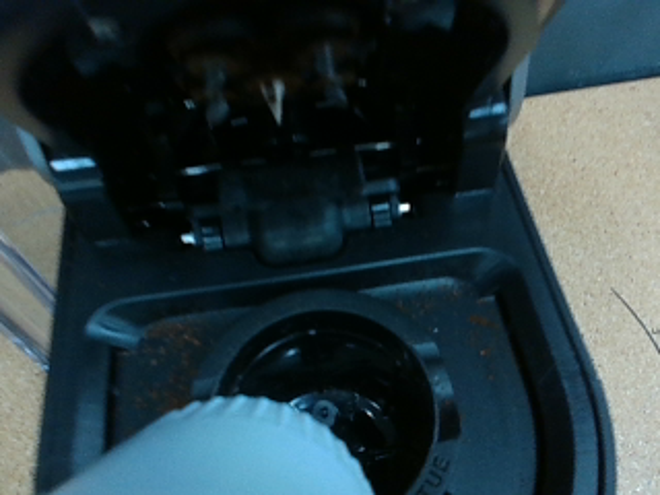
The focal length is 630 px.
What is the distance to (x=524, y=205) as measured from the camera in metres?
0.16

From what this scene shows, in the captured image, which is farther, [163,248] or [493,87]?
[163,248]

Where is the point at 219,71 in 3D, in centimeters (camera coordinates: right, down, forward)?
(-2.0, -2.9, 10.4)

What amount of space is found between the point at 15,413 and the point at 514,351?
0.38 metres

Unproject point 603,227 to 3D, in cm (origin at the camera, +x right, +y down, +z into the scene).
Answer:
(19.7, -1.4, 47.6)

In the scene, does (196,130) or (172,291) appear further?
(196,130)

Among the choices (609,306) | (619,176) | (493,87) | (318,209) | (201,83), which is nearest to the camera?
(201,83)

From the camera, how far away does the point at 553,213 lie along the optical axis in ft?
1.59

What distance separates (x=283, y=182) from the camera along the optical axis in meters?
0.13

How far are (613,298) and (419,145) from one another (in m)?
0.33

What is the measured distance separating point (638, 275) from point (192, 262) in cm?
38.9

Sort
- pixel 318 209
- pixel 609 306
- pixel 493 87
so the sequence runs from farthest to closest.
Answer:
pixel 609 306, pixel 318 209, pixel 493 87

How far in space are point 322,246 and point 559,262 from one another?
0.35m

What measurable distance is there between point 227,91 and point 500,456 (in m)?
0.09

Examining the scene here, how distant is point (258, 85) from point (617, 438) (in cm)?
36.8

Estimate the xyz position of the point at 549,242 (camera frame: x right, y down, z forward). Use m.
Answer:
(0.155, -0.003, 0.471)

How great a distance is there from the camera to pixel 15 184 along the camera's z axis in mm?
517

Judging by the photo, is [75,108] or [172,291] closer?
[75,108]

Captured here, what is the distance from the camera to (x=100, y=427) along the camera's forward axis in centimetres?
13.7

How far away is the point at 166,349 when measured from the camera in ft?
0.50

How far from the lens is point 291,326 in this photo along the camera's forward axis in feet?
0.49

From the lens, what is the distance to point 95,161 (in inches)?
5.52

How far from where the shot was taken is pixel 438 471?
5.05 inches
